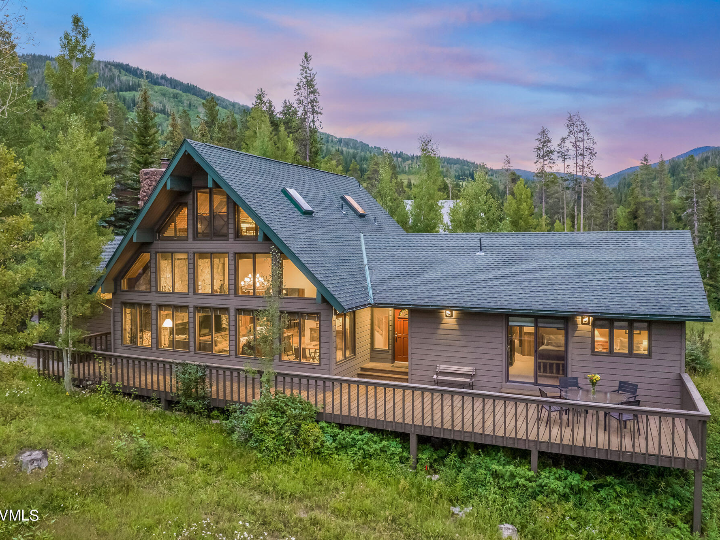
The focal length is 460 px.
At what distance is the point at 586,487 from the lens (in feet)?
26.3

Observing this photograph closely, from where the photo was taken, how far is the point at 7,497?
6.83 m

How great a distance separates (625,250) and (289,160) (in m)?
21.6

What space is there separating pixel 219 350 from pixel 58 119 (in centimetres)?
1266

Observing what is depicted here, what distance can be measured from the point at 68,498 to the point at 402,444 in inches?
235

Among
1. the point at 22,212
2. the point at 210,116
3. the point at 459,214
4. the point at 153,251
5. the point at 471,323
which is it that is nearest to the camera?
the point at 471,323

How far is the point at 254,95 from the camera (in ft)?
123

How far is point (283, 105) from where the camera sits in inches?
1541

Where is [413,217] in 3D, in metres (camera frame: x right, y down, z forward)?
(2.90, -2.84, 24.93)

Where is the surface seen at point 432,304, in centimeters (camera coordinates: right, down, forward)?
(179, 85, 1138)

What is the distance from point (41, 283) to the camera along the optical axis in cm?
1412

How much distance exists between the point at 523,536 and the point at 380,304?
6.20 metres

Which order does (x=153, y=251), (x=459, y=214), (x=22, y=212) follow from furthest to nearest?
(x=459, y=214), (x=22, y=212), (x=153, y=251)

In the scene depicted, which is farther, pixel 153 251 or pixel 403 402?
pixel 153 251

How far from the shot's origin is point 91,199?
40.7ft

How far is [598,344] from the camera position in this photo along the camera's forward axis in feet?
34.3

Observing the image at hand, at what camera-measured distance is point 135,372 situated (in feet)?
43.0

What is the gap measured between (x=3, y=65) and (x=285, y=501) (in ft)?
27.4

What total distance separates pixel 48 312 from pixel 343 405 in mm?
8709

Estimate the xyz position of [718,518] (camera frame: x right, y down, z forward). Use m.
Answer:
(6.10, 4.23, 7.89)

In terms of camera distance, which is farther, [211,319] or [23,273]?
[211,319]

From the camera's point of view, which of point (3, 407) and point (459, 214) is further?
point (459, 214)

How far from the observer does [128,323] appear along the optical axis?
14.3 meters
